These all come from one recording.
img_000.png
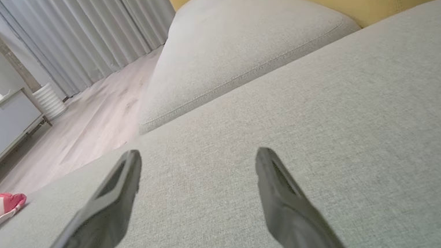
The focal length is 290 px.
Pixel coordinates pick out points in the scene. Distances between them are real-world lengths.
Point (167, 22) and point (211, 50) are 316.6 centimeters apart.
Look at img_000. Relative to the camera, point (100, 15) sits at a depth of 355.9 centimeters.
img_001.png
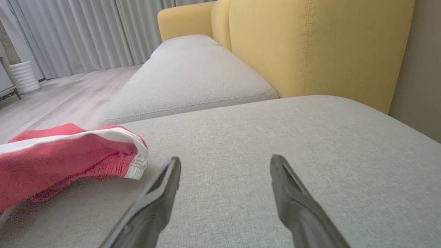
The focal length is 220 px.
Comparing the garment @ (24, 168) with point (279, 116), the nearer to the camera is the garment @ (24, 168).
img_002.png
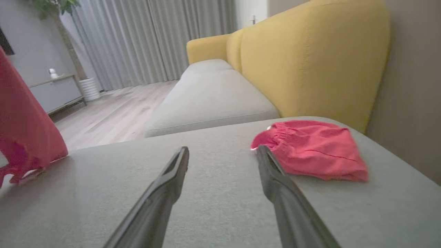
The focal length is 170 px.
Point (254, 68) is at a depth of 106.7 centimeters.
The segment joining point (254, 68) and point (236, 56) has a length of 66.9 centimeters.
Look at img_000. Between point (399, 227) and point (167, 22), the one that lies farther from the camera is point (167, 22).
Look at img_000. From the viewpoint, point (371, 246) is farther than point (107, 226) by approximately 10.3 centimeters.
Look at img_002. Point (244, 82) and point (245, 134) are 69.2 centimeters apart.
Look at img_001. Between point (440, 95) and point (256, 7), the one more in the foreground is point (440, 95).
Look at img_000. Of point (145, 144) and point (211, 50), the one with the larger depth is point (211, 50).
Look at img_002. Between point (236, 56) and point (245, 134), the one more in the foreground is point (245, 134).
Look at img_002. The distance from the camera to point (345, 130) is 29.9 centimeters.
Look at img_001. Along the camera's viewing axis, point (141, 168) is 24.5 centimeters out.
